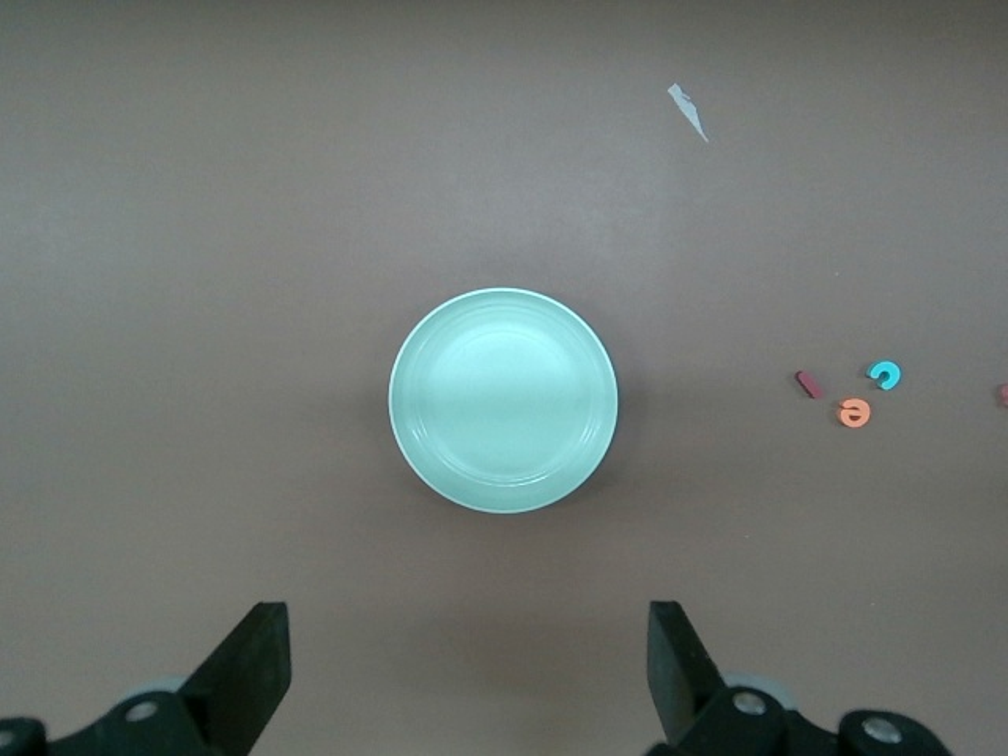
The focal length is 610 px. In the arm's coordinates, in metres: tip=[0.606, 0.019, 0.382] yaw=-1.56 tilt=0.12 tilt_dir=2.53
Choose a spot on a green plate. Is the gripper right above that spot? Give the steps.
Green plate: pixel (501, 386)
Going straight down, the gripper lands at: (527, 375)
Error right in the picture: about -0.022 m
Error up in the picture: about -0.010 m
Picture right, in the arm's axes = (cos(yaw), sin(yaw)) = (cos(-1.56), sin(-1.56)) = (0.011, -1.000)
Picture up, in the arm's axes = (-sin(yaw), cos(yaw)) = (1.000, 0.011)
Move = error right * picture right + error up * picture up = -0.022 * (0.011, -1.000) + (-0.010) * (1.000, 0.011) = (-0.010, 0.022) m
New position = tip + move = (0.606, 0.019) + (-0.010, 0.022) = (0.596, 0.041) m
Length of the move = sqrt((-0.010)^2 + 0.022^2) = 0.024 m
Lined up (within 0.02 m)? 0.024 >= 0.02, so no
